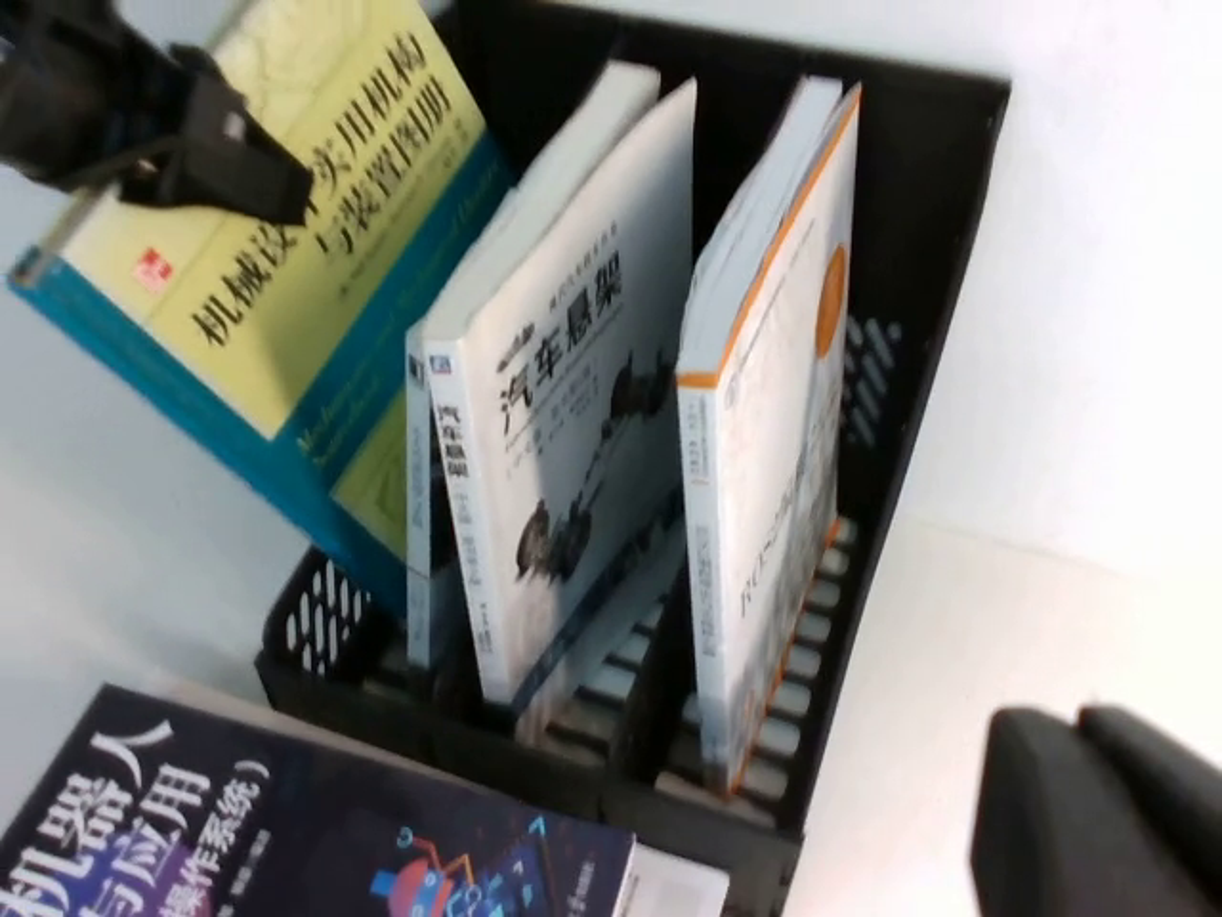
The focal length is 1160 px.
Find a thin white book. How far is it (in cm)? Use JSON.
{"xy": [548, 339], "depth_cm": 43.8}
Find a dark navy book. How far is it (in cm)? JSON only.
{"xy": [172, 810], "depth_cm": 46.1}
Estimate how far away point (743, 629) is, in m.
0.492
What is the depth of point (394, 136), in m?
0.458
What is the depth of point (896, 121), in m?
0.491
